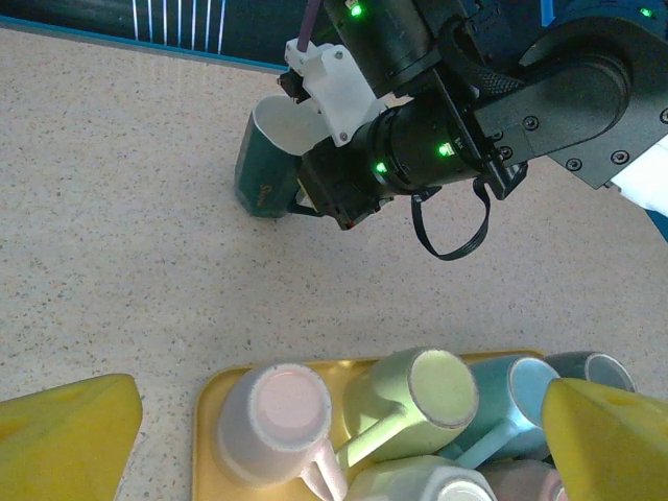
In the gripper frame, how far must I translate up or down so I'm aligned with the yellow plastic tray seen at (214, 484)?
1) down 22 cm
2) up 22 cm
Answer:
1
lateral delta fingertips to the yellow plastic tray
1) left 9 cm
2) right 9 cm
Answer:
1
how far forward must the claw go to be level with the dark green mug seen at (284, 129)
1) 68 cm
2) 32 cm
3) 143 cm
4) 304 cm
Answer:
2
how far till the fingertips are even with the pale pink ceramic mug seen at (275, 420)
1) 7 cm
2) 10 cm
Answer:
2
If the gripper moves 20 cm in the direction it points, is it still short of the yellow plastic tray, or not?
1) No
2) Yes
Answer:
1
